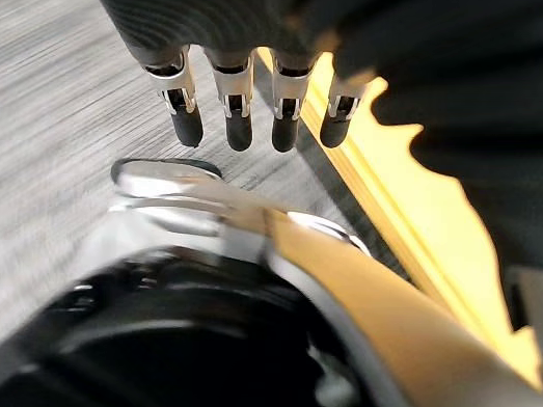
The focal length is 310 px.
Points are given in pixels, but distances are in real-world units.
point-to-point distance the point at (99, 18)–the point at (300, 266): 66.0 centimeters
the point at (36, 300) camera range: 48.8 centimeters
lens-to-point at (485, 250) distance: 42.1 centimeters
